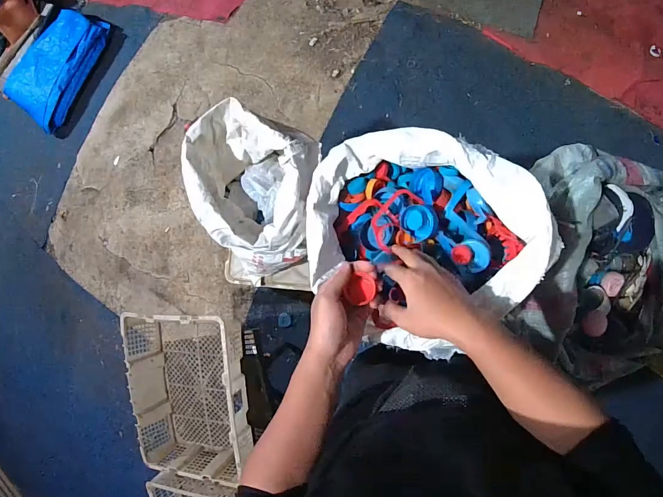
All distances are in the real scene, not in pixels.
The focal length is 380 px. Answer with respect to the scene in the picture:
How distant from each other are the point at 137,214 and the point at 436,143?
1505mm

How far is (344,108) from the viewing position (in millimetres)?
1490

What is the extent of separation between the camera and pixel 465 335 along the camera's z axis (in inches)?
16.08

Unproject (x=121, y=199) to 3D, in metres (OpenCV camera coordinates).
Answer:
(-1.031, -0.224, 1.620)

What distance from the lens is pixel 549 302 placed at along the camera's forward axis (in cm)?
64.1

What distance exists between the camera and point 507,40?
1426 mm

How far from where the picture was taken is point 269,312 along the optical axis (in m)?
1.515

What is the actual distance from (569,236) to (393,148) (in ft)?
1.273

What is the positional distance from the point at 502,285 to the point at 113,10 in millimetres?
2575

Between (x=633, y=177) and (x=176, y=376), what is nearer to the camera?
(x=633, y=177)

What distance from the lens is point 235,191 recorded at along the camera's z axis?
91.1cm

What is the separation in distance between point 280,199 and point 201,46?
134.5 cm

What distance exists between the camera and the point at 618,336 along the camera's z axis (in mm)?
658

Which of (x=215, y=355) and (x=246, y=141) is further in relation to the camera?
(x=215, y=355)

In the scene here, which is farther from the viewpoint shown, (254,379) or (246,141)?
(254,379)

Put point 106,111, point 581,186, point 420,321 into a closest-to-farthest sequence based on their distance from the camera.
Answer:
point 420,321 < point 581,186 < point 106,111

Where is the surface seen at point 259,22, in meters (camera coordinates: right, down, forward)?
(-0.393, -1.058, 1.558)

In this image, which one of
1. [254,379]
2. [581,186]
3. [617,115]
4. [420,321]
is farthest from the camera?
[617,115]

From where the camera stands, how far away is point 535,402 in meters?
0.340

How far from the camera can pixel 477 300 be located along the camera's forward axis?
49.8cm

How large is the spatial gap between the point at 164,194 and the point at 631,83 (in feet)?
7.543

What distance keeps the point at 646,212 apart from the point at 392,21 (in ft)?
4.438

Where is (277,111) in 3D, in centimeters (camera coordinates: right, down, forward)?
(-24.6, -56.8, 152.2)
